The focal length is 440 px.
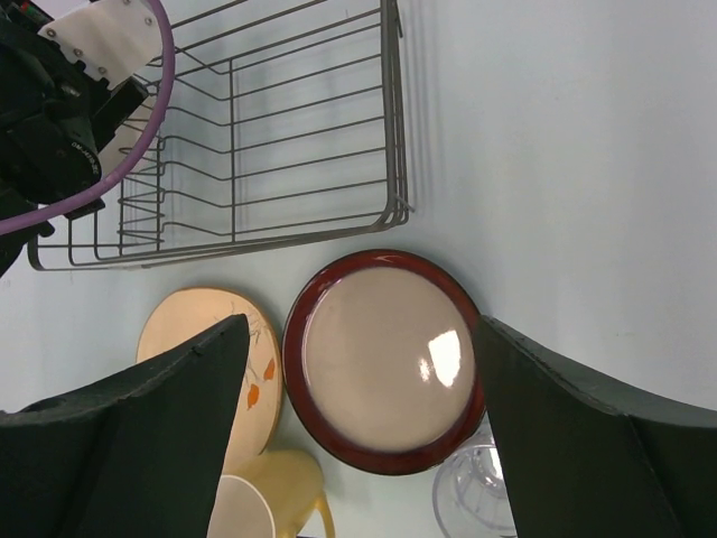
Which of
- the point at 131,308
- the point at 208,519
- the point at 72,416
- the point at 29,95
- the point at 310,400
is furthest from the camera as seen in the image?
the point at 131,308

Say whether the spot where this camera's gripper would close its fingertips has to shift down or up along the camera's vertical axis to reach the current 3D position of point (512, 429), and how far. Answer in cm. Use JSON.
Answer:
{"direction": "down", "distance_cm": 2.3}

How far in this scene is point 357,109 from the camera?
1.441ft

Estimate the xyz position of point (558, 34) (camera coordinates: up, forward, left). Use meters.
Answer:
(0.204, 0.370, -0.166)

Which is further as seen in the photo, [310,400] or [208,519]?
[310,400]

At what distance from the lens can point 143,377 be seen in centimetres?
9.0

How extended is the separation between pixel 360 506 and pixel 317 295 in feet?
0.683

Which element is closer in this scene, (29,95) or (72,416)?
(72,416)

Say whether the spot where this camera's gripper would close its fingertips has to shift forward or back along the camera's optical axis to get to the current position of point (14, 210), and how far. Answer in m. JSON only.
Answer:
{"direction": "forward", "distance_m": 0.111}

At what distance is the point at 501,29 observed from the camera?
1.276ft

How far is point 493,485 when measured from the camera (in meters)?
0.351

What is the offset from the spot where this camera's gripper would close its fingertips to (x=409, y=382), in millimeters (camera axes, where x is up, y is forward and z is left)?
(-84, 253, -43)

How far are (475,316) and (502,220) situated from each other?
0.288 ft

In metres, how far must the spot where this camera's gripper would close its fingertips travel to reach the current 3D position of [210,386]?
0.055

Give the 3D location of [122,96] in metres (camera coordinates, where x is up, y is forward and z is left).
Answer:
(0.154, 0.380, 0.211)

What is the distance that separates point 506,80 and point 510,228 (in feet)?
0.433

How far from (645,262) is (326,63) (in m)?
0.355

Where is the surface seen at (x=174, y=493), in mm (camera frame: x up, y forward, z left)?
(-47, 93, 41)

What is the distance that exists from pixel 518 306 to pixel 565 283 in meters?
0.042

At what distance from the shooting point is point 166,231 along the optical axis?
53.5cm

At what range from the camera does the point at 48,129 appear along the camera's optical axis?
0.263m

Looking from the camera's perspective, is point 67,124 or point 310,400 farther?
point 310,400

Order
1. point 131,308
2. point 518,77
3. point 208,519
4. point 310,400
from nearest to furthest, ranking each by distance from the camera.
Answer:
1. point 208,519
2. point 518,77
3. point 310,400
4. point 131,308

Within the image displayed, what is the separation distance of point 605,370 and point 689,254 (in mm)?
108

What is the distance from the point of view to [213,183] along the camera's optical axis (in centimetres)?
50.7

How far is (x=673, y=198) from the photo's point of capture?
0.334 m

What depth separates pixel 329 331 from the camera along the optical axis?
0.432 m
